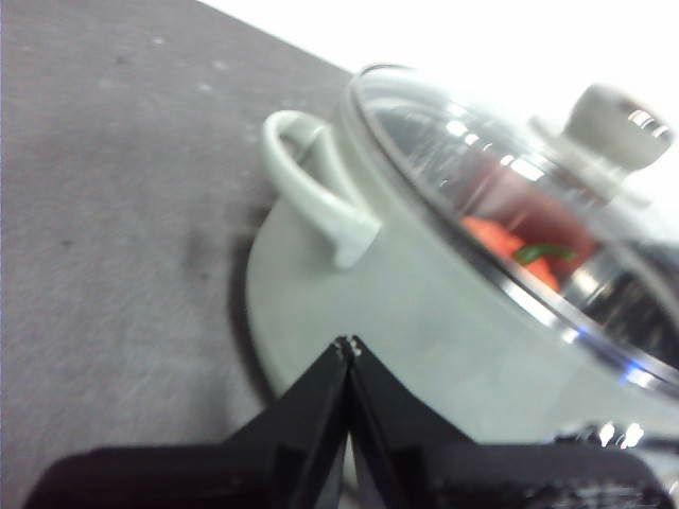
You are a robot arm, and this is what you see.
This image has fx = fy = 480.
checking depth order, the spot at (367, 332) or the spot at (151, 347) nearer the camera?
a) the spot at (367, 332)
b) the spot at (151, 347)
Answer: a
depth from camera for the steamer near (403, 308)
a) 6.8 cm
b) 11.2 cm
c) 18.4 cm
Answer: c
How far into the scene is the spot at (206, 308), counting from the camera?
a) 27.2 cm
b) 54.1 cm
c) 6.9 cm
d) 13.7 cm
Answer: a
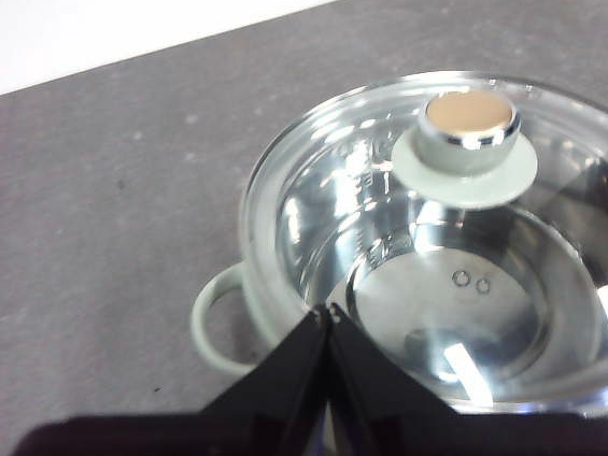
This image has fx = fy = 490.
checking depth order, the spot at (350, 190) or the lid near (464, 145) nearer the camera?
a) the spot at (350, 190)
b) the lid near (464, 145)
Answer: b
depth from camera for the steamer near (199, 319)
a) 38.9 cm
b) 16.6 cm
c) 25.4 cm
Answer: c
How far into the scene is the spot at (300, 136), counting from the camera?
a) 21.1 cm
b) 32.3 cm
Answer: b
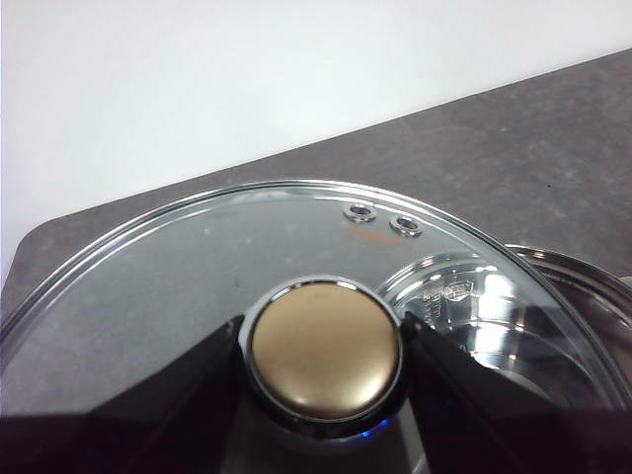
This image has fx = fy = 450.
checking depth order, the spot at (95, 164) or the spot at (186, 276) nearer the camera?
a) the spot at (95, 164)
b) the spot at (186, 276)
Answer: b
depth from camera for the spot at (179, 214)
a) 12.1 cm
b) 19.6 cm
Answer: b
How far into the scene is the spot at (257, 77), counting from the camera?
a) 73.5 cm
b) 48.1 cm
c) 112.3 cm
Answer: a
